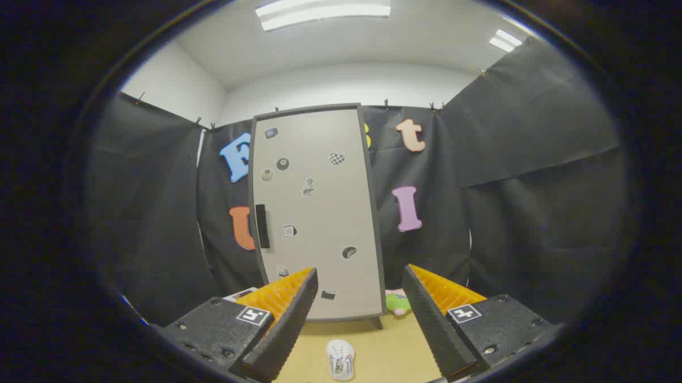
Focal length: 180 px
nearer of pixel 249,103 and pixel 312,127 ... Pixel 312,127.
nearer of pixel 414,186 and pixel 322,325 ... Pixel 322,325.
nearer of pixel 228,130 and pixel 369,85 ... Pixel 228,130.
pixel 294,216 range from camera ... 18.7 inches.
